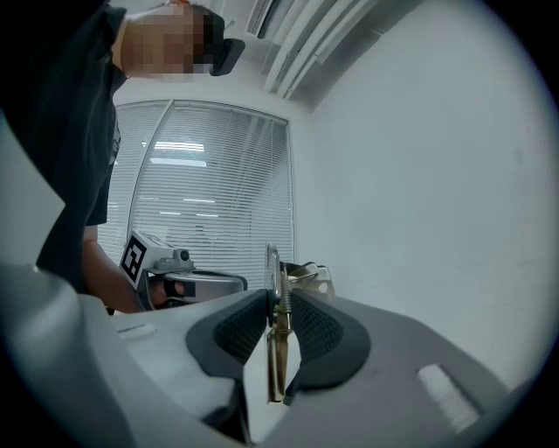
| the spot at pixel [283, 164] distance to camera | 93 cm. |
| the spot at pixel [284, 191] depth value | 91 cm. |
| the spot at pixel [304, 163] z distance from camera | 100 cm. |
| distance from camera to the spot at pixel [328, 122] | 93 cm. |
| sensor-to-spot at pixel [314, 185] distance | 101 cm. |
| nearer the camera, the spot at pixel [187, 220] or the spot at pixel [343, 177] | The spot at pixel [187, 220]. |
